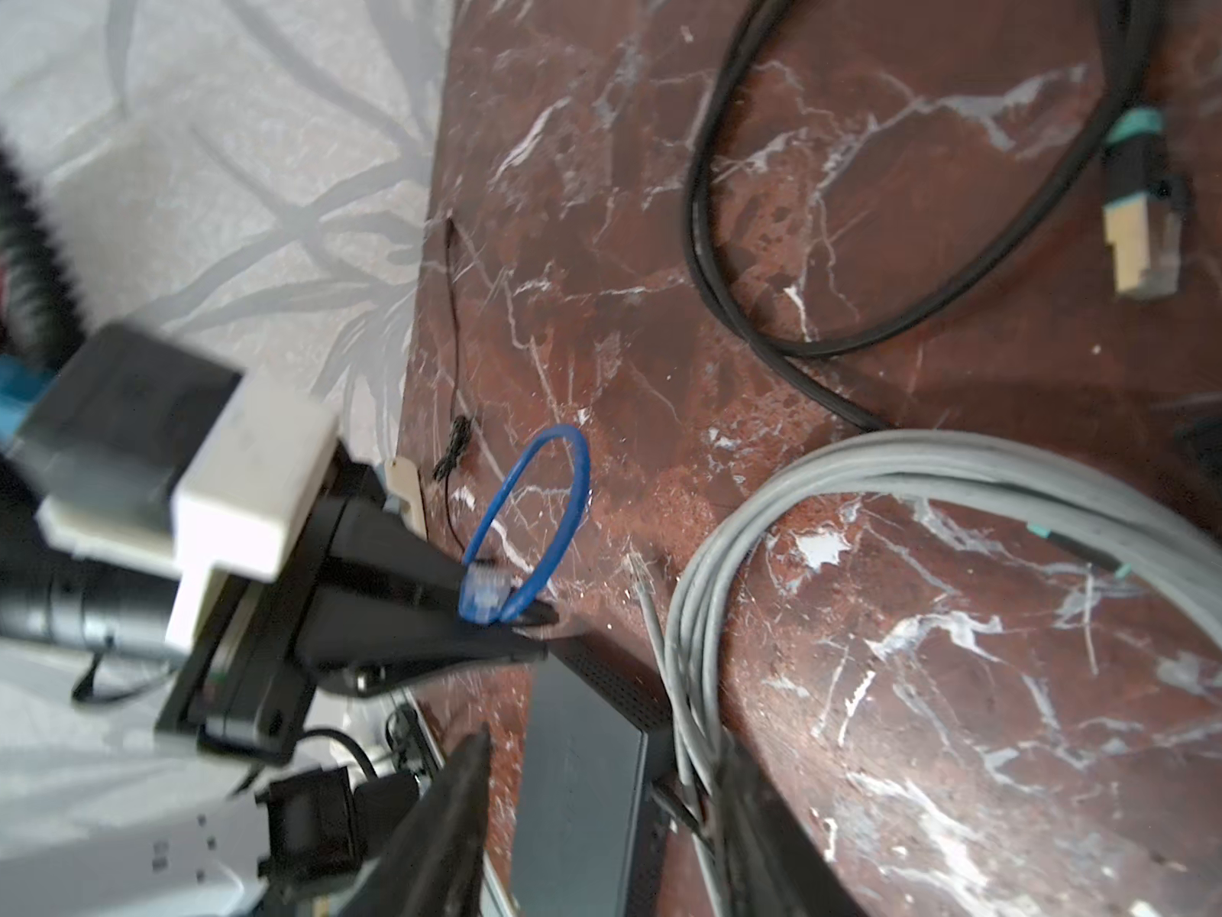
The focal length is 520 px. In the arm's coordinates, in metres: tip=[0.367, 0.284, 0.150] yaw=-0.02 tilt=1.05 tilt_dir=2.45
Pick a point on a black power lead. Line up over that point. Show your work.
Black power lead: at (772, 348)
Going straight down, the gripper lands at: (914, 644)
Offset right in the picture: about -0.041 m
Offset up in the picture: about 0.105 m
Picture right, in the arm's axes = (cos(yaw), sin(yaw)) = (cos(-0.02), sin(-0.02)) = (1.000, -0.020)
Picture up, in the arm's axes = (-sin(yaw), cos(yaw)) = (0.020, 1.000)
Move = offset right * picture right + offset up * picture up = -0.041 * (1.000, -0.020) + 0.105 * (0.020, 1.000) = (-0.039, 0.106) m
New position = tip + move = (0.367, 0.284) + (-0.039, 0.106) = (0.328, 0.390) m
Distance to move = sqrt((-0.039)^2 + 0.106^2) = 0.113 m
Lined up to begin with (within 0.02 m)? 0.113 >= 0.02, so no
